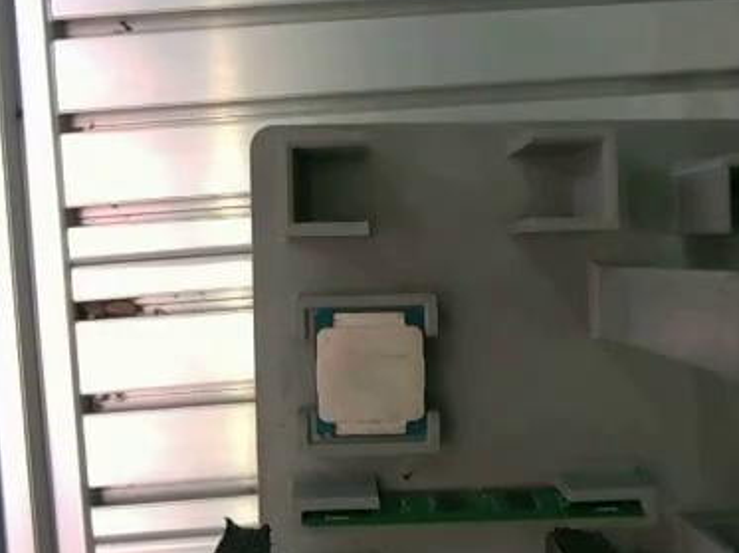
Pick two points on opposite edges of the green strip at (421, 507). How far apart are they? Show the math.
Physical size ≈ 13.2 cm
Opposite edges: (305, 511), (636, 501)
Size in pixels = √((636 − 305)² + (511 − 501)²) = 331 px
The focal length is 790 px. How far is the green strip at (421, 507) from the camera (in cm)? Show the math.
Depth = focal length × physical size / size in pixels = 790 × 13.2 / 331 = 31.5 cm
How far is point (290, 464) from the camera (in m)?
0.328
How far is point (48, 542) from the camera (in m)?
0.335
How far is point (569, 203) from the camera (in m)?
0.330
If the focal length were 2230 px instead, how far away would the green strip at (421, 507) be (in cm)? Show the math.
Depth = focal length × physical size / size in pixels = 2230 × 13.2 / 331 = 88.9 cm
